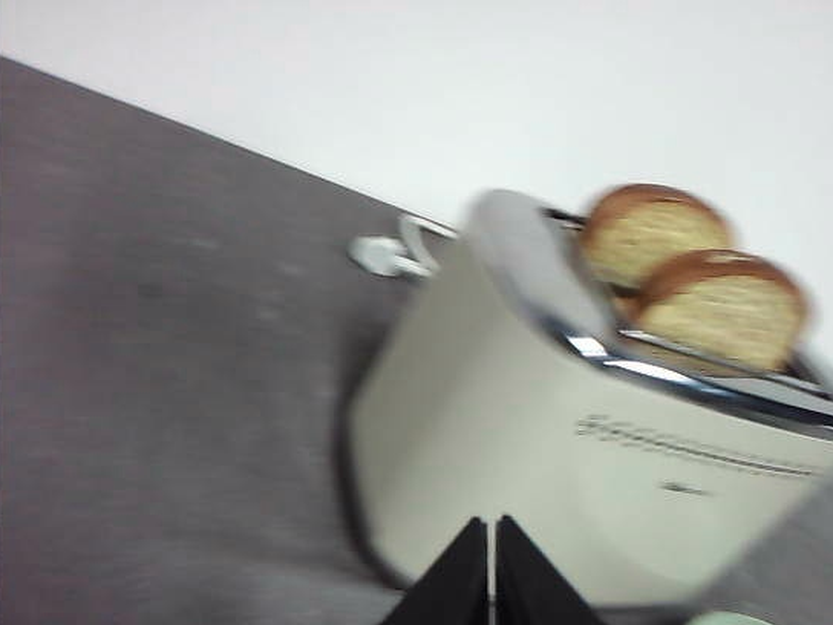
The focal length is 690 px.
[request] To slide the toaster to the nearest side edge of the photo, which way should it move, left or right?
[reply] Right.
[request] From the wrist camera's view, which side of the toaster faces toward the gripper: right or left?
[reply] Left.
